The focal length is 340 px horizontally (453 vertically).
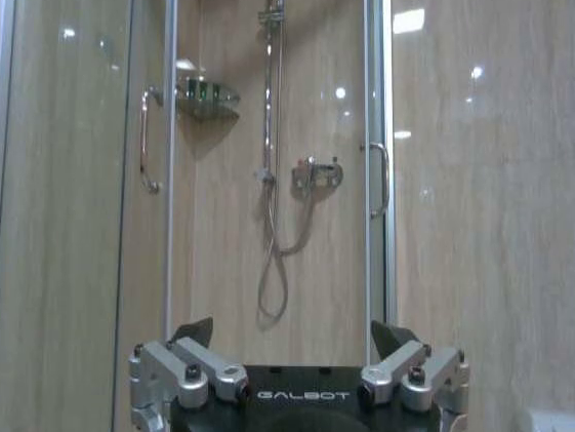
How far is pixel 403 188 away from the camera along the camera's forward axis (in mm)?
1232

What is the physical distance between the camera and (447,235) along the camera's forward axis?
3.864ft

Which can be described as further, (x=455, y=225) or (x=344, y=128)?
(x=344, y=128)

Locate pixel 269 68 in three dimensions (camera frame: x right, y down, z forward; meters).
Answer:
(-0.078, -0.466, 1.410)

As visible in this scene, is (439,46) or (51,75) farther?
(439,46)

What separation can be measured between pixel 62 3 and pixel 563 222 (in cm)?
152.5

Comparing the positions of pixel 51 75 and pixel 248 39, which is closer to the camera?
pixel 51 75

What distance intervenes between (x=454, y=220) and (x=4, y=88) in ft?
4.332

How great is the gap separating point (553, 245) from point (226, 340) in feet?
3.844

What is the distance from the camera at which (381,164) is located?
892 mm

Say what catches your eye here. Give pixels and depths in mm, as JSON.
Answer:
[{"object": "shower hose", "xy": [274, 244], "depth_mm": 1335}, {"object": "mixer tap", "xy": [317, 173], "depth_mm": 1268}]

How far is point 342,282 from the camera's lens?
4.086 ft

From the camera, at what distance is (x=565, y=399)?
1.040 m

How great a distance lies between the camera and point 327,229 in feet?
4.213

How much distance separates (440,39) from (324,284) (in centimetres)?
79.7

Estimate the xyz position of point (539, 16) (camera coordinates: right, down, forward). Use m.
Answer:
(0.853, -0.505, 1.160)

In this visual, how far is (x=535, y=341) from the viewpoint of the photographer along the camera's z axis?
1.077m

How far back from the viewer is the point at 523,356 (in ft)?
3.545
